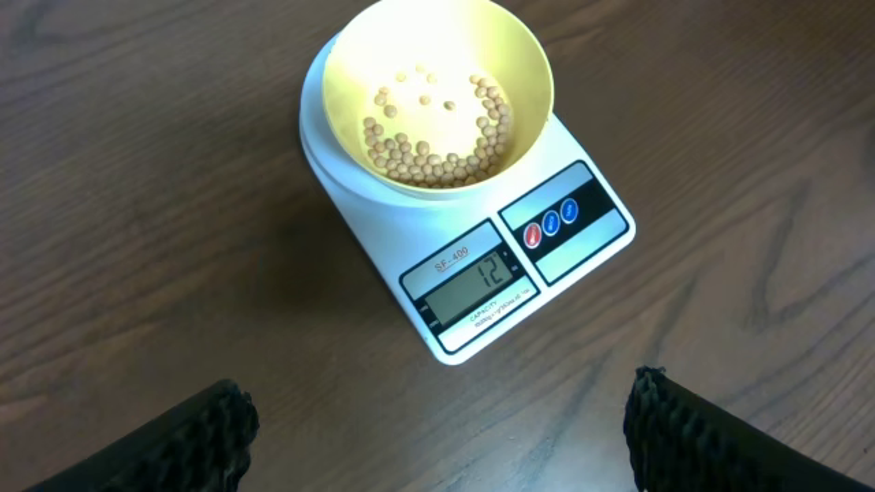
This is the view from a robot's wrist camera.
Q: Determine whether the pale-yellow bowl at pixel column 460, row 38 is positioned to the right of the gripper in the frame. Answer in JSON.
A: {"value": true}
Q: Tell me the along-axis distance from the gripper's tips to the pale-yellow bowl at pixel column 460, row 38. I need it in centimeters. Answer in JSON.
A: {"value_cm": 22}
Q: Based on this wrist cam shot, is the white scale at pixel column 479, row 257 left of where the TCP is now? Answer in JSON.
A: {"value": false}
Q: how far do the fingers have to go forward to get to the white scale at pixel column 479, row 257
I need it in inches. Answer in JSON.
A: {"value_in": 7}
